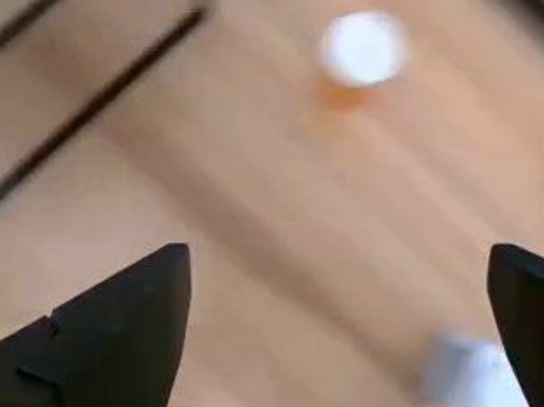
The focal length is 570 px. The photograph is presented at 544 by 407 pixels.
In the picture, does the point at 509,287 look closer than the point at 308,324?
Yes

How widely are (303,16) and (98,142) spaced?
16.6 cm

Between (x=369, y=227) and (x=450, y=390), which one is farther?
(x=369, y=227)

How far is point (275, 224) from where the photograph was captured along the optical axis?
0.382 m

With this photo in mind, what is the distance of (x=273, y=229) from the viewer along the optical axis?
0.382 meters

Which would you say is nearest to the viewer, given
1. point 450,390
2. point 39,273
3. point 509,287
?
point 509,287

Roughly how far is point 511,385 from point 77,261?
268 mm

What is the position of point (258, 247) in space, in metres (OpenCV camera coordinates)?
(-0.009, 0.028, 0.380)

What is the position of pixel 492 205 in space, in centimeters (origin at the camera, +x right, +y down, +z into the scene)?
(15.3, 0.1, 39.1)

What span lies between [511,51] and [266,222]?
0.217 meters

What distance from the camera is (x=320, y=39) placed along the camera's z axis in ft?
1.294

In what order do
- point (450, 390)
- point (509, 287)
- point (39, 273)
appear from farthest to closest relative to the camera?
point (39, 273), point (450, 390), point (509, 287)

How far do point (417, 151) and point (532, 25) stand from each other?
131mm

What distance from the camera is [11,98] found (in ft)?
1.243

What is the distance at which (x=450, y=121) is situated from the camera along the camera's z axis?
1.293 feet

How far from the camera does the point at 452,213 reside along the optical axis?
1.275ft

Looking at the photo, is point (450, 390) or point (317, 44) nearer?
point (450, 390)

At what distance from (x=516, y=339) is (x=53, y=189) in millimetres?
337

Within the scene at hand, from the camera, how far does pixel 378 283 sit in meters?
0.382

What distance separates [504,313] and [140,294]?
6.2 centimetres

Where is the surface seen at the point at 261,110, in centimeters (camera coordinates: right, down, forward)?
(-0.7, -6.4, 38.8)

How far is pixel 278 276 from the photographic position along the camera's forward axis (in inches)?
14.94

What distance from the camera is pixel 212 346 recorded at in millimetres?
373
